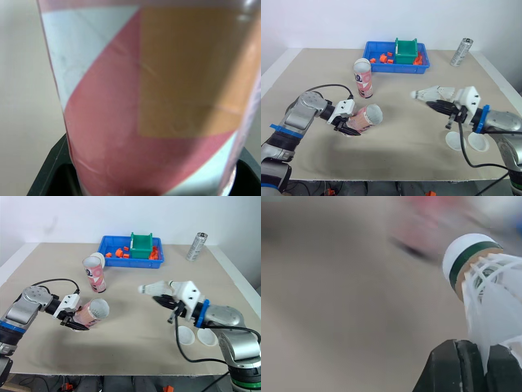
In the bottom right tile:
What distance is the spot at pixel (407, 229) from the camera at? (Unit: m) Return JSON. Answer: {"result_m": 0.34}
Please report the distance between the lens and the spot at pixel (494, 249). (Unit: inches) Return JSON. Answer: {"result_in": 5}
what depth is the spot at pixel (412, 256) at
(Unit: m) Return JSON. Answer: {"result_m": 0.35}
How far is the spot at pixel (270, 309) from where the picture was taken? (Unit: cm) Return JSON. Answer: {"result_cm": 26}
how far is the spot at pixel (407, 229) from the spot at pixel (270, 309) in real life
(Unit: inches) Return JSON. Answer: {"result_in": 6}
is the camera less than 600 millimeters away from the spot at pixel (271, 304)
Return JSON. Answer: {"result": true}
